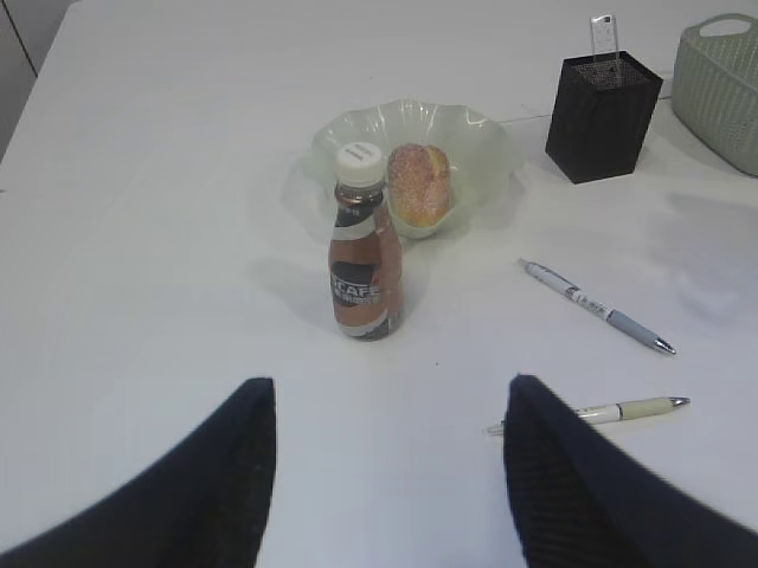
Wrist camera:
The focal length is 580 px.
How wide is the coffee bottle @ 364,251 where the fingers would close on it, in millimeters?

49 mm

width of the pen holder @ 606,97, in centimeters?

9.4 cm

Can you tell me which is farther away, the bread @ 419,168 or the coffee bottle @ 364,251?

The bread

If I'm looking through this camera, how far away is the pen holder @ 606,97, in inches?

22.2 in

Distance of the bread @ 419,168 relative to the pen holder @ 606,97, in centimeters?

19.4 cm

